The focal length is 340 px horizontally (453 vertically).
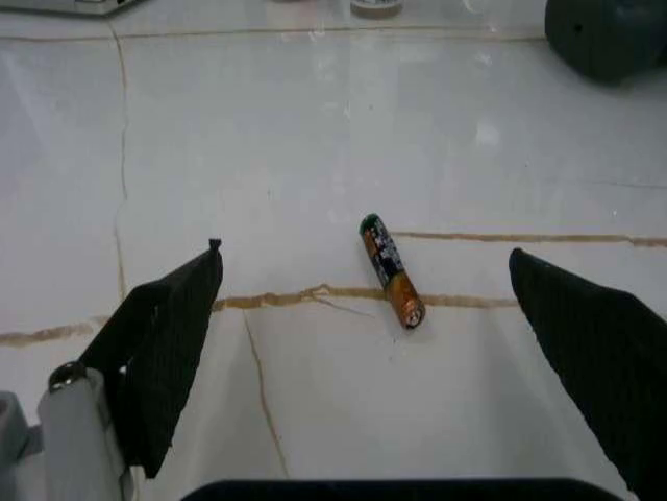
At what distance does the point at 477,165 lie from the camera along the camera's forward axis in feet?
0.595

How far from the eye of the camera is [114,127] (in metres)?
0.221

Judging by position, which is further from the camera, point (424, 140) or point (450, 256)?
point (424, 140)

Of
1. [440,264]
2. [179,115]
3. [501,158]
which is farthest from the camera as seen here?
[179,115]

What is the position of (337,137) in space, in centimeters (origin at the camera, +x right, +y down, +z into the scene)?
(0.3, -5.2, 20.3)

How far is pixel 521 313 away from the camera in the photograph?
12.4 centimetres

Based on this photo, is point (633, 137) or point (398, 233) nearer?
point (398, 233)

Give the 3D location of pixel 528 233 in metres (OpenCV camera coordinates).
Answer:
(0.088, -0.006, 0.149)

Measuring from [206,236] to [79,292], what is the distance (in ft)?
0.174

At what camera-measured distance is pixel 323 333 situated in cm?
12.2

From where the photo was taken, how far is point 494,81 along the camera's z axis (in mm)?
242

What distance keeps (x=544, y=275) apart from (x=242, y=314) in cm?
10.3

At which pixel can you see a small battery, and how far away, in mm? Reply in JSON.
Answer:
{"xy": [391, 271], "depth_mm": 127}

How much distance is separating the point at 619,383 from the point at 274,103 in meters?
0.213

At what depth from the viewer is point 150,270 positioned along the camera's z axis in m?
0.144

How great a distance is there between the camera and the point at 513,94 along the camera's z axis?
23.0 cm

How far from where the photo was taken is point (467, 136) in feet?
0.653

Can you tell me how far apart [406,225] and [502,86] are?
0.144 metres
